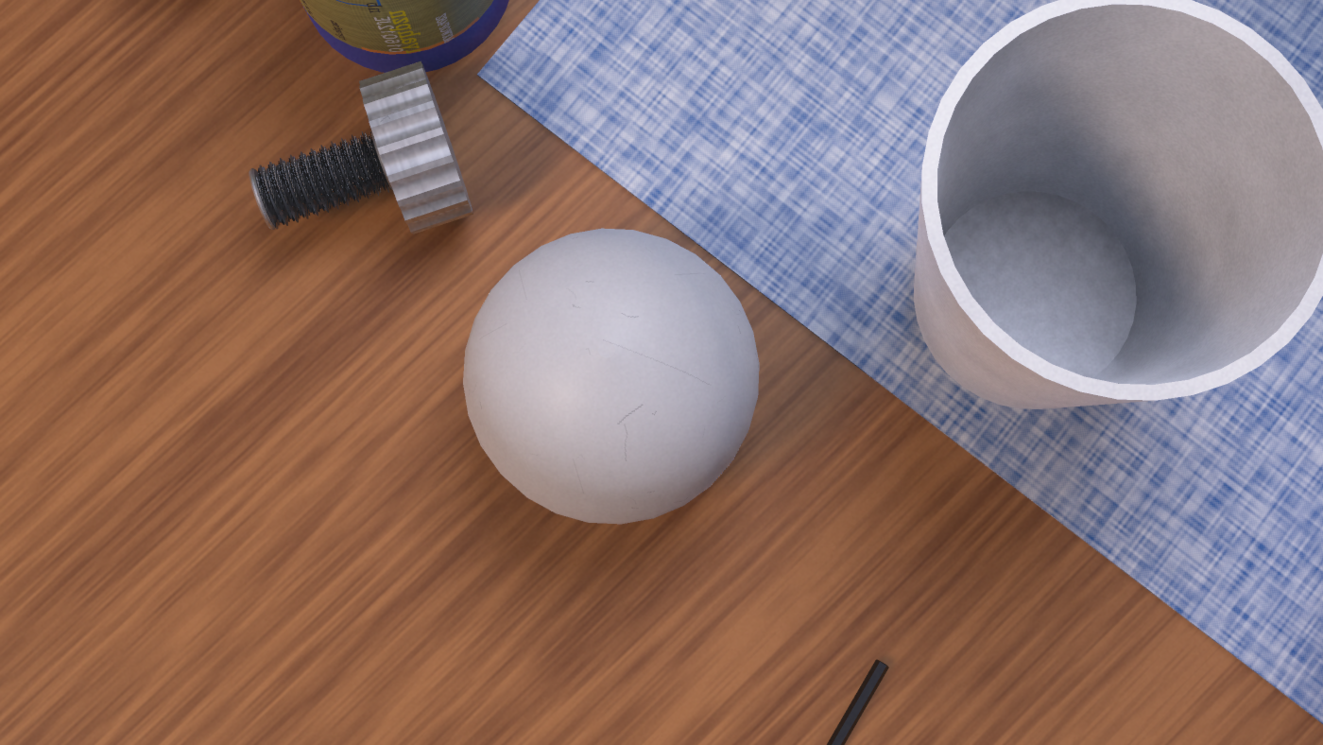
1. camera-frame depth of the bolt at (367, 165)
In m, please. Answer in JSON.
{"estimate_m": 0.405}
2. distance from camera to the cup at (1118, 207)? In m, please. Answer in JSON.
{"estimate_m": 0.413}
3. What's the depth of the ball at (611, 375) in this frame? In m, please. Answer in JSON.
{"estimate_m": 0.355}
